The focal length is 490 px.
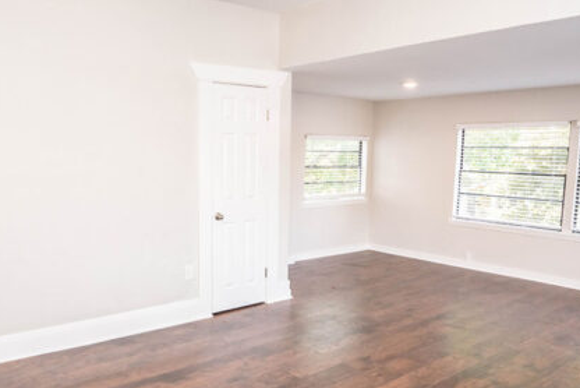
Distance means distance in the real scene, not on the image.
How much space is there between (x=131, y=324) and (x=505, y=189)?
5060 millimetres

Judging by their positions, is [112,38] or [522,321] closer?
[112,38]

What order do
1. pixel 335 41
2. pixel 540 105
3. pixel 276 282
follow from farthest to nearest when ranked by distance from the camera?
pixel 540 105 > pixel 276 282 > pixel 335 41

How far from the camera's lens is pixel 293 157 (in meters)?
6.79

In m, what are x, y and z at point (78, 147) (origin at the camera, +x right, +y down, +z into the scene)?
(-1.58, -0.35, 3.51)

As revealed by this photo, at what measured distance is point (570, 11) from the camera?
2.96m

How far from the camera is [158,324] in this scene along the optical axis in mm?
4023

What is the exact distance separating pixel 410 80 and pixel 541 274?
9.45ft

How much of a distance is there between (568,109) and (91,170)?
5.35 metres

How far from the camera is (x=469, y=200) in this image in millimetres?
7079

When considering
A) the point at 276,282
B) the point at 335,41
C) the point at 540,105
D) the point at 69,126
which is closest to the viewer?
the point at 69,126

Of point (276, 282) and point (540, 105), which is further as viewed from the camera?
point (540, 105)

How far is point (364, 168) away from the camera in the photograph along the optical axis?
25.9 ft

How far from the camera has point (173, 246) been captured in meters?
4.13

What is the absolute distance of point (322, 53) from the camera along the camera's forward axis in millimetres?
4333

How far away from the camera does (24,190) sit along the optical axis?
3.28m

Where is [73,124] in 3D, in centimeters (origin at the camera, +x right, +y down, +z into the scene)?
(-160, -51, 348)

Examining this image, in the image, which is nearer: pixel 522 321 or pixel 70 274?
pixel 70 274

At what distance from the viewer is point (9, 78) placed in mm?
3175

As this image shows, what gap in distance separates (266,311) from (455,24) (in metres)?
2.81

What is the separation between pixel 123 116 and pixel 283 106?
5.58 ft

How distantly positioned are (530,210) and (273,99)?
3.74 m

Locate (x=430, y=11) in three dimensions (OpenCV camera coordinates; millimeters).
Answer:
(923, -1230, 3548)
